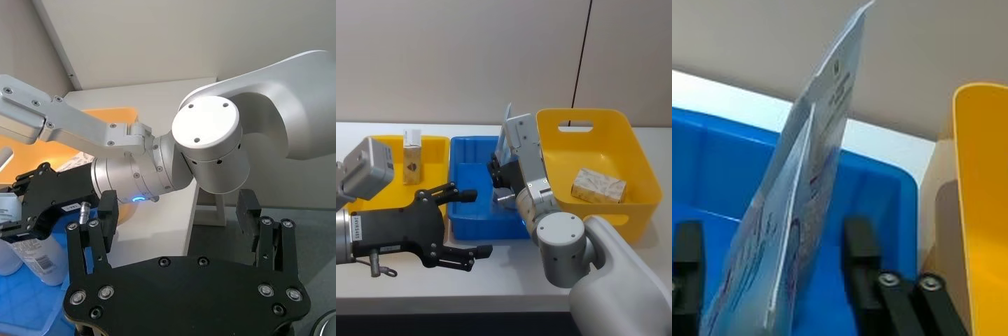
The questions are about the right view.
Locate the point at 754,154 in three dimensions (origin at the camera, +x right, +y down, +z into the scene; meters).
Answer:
(-0.050, -0.008, 0.323)

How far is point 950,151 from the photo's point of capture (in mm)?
297

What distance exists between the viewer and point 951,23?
17.80 inches

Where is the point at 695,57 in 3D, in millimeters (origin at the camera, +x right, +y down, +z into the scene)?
(-128, -98, 485)

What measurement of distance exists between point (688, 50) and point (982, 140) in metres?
0.27

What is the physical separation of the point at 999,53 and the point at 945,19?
2.08 inches

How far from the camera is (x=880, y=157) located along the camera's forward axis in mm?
470

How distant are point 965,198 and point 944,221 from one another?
11.2 centimetres

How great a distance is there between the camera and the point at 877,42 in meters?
0.47

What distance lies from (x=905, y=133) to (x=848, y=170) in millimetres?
203

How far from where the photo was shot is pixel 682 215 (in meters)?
0.34

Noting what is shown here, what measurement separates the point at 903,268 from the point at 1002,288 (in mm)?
128

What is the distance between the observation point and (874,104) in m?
0.50

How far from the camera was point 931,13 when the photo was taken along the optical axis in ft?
1.47

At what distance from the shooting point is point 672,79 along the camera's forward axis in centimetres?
46.3

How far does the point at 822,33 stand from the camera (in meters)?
0.46

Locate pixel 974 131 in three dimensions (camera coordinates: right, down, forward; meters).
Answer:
(0.079, -0.022, 0.349)

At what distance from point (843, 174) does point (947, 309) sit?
0.18 m
